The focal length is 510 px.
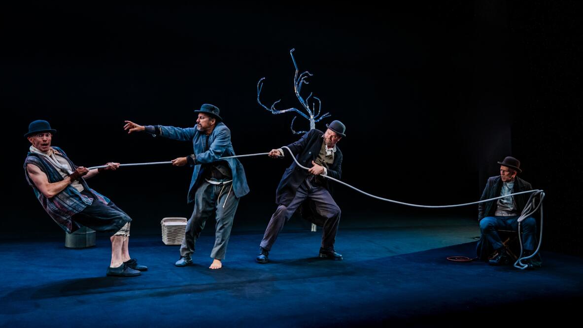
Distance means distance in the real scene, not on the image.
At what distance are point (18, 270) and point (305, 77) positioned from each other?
4420mm

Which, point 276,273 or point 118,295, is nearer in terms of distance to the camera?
point 118,295

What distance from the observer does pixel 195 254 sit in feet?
16.5

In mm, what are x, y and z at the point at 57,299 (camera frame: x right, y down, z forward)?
(-1496, 869, 3267)

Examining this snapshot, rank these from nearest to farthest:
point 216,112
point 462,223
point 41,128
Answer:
point 41,128
point 216,112
point 462,223

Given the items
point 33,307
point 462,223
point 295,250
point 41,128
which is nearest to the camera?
point 33,307

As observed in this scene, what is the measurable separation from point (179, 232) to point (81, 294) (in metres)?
2.23

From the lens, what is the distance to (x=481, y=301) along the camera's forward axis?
3.44 metres

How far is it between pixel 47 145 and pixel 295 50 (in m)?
4.43

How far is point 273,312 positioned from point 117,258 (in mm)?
1519

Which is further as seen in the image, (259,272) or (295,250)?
(295,250)

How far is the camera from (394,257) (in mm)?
5137

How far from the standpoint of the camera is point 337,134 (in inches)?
195

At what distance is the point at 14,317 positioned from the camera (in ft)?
9.47

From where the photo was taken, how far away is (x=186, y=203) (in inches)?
271

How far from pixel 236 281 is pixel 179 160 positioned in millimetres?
1135

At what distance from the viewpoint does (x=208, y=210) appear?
14.6ft

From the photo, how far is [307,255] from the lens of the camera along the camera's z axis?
5.17m

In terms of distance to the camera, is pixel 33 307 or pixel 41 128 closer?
pixel 33 307

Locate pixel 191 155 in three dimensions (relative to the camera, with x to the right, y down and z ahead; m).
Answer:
(-0.84, -0.07, 4.30)

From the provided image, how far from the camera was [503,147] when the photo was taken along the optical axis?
20.3 feet

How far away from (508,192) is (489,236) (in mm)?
481

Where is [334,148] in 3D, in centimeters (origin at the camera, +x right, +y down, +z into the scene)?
(43, -15, 512)
